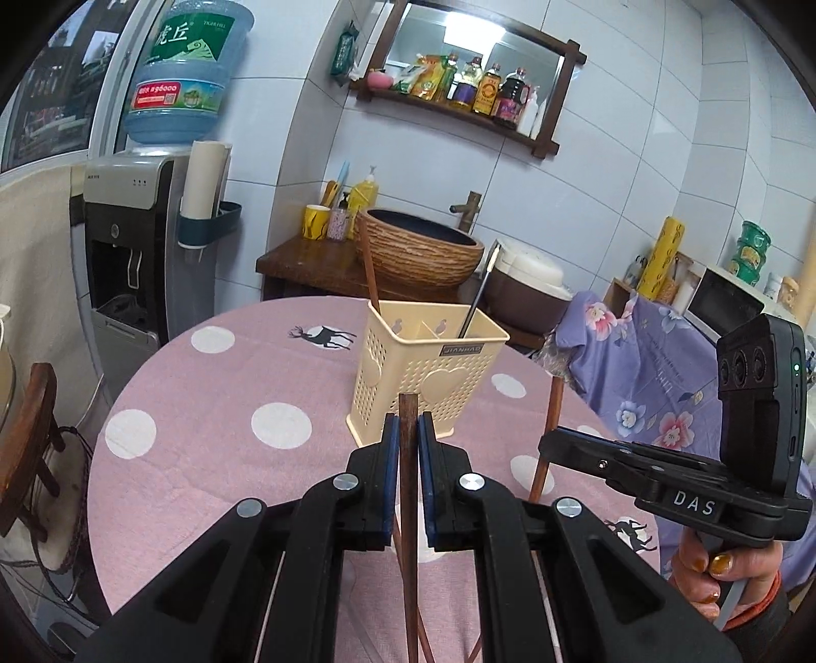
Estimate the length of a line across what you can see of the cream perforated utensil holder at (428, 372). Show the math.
Physical span ≈ 13.0 cm
Opposite edges: (358, 365), (475, 387)
Span in pixels = √((475 - 358)² + (387 - 365)²) = 119 px
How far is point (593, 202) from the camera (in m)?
1.003
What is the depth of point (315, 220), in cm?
91.9
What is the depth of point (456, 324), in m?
0.363
